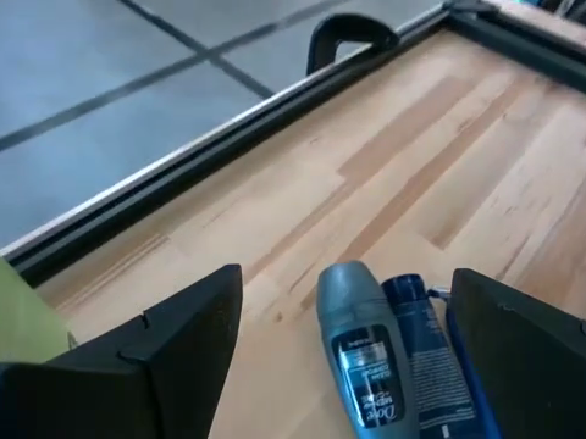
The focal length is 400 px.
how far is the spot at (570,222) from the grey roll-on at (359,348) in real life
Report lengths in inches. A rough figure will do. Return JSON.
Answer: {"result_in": 10}
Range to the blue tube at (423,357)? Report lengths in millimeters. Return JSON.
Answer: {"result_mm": 231}
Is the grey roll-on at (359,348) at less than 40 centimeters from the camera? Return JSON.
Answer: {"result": true}
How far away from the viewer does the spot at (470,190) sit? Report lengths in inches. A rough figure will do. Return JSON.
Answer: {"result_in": 14}
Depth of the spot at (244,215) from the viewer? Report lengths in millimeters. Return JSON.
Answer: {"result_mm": 314}
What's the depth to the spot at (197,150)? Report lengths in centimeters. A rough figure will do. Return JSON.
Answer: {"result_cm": 33}
